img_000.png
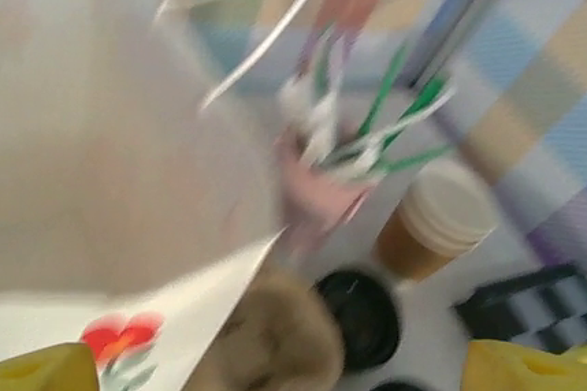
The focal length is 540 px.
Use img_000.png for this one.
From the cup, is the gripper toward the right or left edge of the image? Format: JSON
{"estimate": "left"}
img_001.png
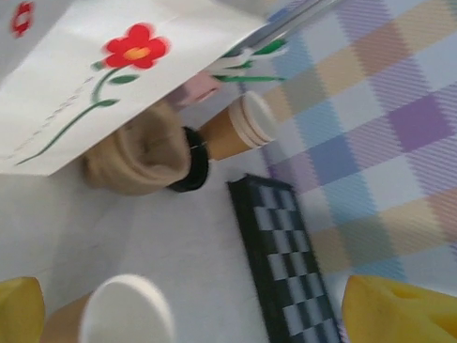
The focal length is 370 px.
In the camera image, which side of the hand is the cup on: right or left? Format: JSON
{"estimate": "left"}
